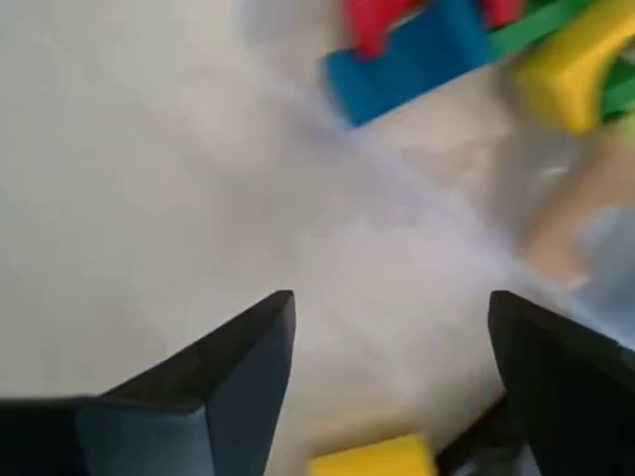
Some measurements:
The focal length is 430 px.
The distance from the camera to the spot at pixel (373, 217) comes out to 0.21m.
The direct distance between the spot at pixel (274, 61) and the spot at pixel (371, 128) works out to 0.05m.
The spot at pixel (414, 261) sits 0.21m from the camera.
